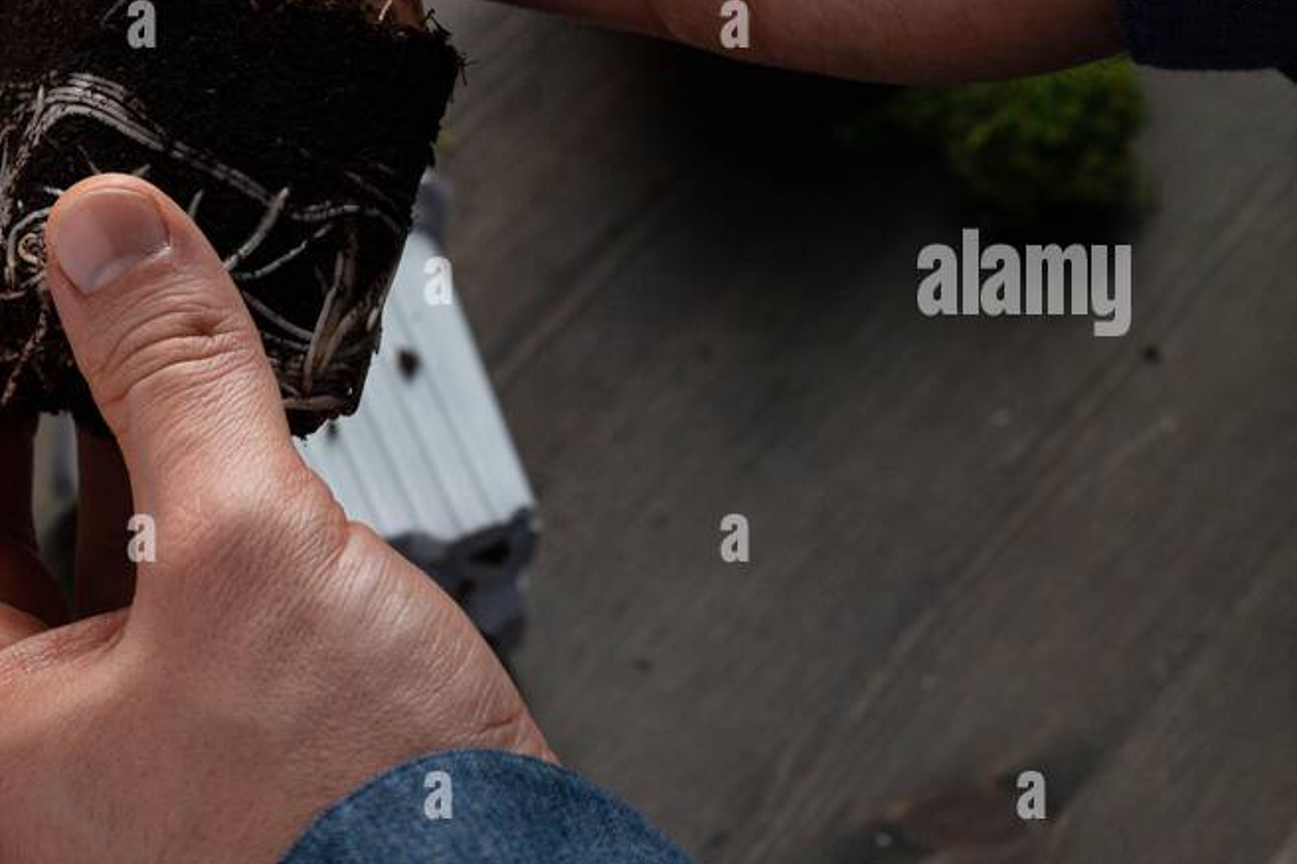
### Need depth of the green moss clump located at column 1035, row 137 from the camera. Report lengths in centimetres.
Maybe 86.2 centimetres.

